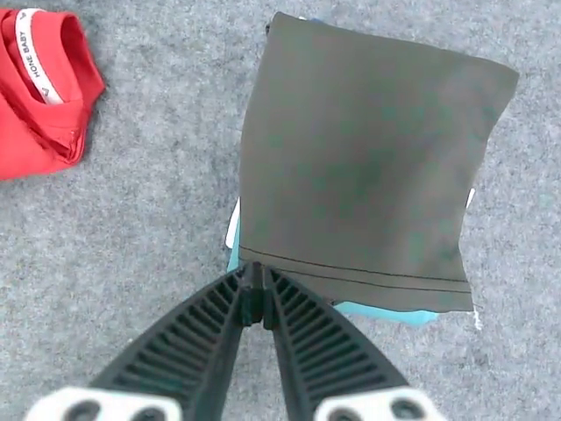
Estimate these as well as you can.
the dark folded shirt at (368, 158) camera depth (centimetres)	24
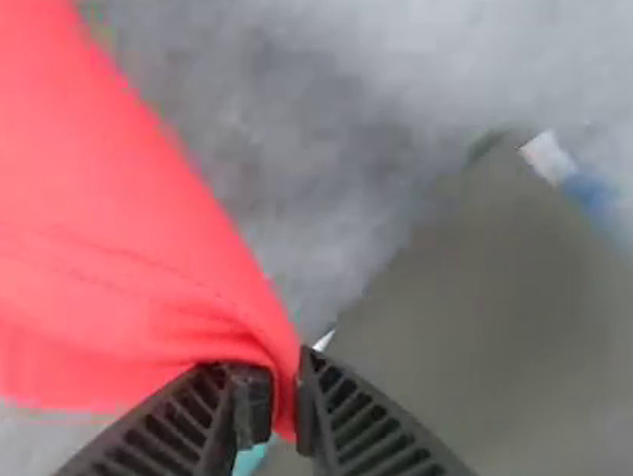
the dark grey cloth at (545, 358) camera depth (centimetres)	24
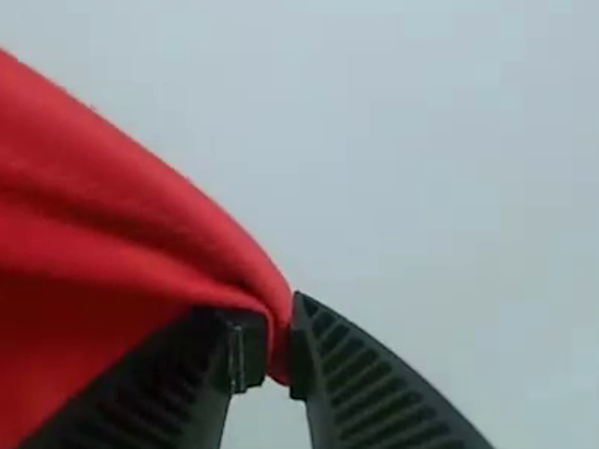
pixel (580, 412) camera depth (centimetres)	45
